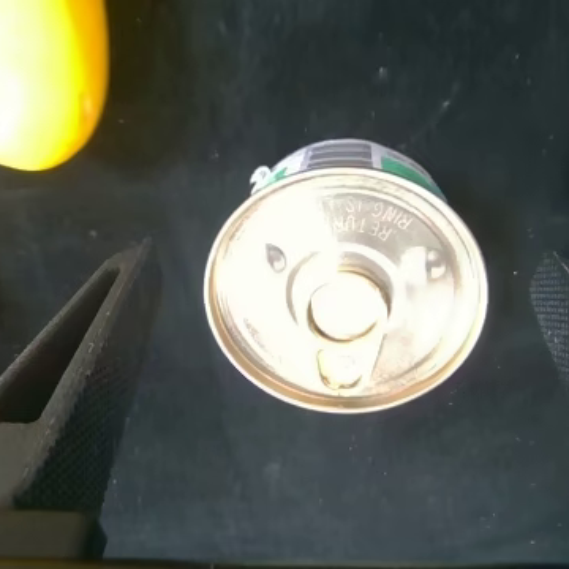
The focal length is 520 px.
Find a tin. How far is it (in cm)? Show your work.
Position in the image: (345, 290)
Opposite edges: (234, 214), (470, 352)
Size in the image = √((470 - 234)² + (352 - 214)²) = 273 px
True size ≈ 6.3 cm
Distance from the camera = focal length · true size / size in the image = 520 · 6.3 / 273 = 12.0 cm
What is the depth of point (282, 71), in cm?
12.7
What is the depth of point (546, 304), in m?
0.121
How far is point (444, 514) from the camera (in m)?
0.202
